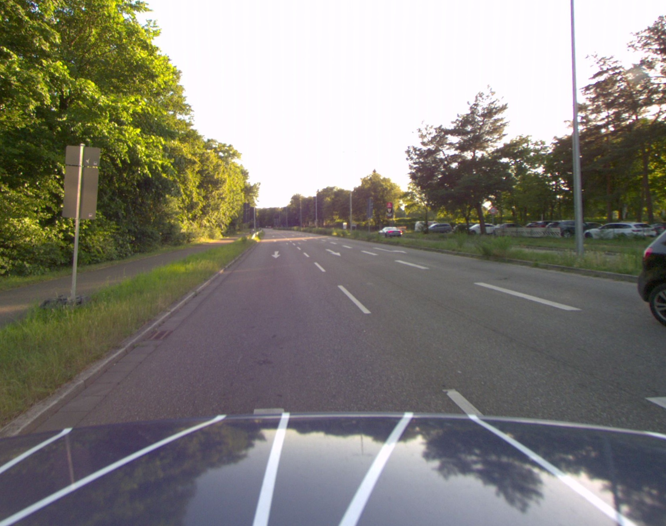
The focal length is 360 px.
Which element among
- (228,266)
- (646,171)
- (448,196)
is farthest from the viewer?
(646,171)

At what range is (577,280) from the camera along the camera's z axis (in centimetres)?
1055

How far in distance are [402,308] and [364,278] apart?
404 centimetres

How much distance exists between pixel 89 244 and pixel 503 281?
46.3 ft

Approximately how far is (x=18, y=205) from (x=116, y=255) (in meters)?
6.10

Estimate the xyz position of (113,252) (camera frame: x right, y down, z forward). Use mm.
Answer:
(-9389, -418, 14423)

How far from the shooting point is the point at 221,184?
115 feet

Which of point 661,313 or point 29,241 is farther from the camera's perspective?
point 29,241

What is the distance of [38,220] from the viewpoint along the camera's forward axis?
992cm

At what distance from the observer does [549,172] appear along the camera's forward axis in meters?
51.2

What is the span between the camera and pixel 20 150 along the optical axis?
887cm

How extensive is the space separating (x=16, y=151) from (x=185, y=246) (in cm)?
1988

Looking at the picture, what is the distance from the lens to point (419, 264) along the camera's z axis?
1459 cm

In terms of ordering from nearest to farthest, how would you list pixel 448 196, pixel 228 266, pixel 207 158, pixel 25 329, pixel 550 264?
pixel 25 329
pixel 550 264
pixel 228 266
pixel 207 158
pixel 448 196

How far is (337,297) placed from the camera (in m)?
8.61

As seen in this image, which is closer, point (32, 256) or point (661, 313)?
point (661, 313)

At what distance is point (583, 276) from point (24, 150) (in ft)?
51.6

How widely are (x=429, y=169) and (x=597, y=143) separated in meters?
20.1

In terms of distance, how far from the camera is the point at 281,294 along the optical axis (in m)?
9.00

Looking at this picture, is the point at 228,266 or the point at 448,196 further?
the point at 448,196

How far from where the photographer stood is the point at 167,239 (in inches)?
955

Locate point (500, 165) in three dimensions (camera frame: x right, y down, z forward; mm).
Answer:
(15807, -9544, 36941)

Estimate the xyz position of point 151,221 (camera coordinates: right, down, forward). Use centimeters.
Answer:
(-1139, -256, 2117)
